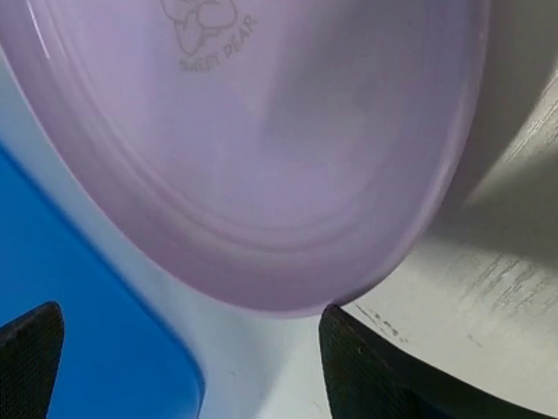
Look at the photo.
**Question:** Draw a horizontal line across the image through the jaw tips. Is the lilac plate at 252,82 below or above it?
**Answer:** above

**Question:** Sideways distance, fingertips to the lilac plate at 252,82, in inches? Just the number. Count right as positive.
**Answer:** 0.7

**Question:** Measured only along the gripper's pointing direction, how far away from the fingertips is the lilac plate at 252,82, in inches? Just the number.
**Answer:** 2.4

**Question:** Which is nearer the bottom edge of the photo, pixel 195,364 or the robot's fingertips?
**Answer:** pixel 195,364

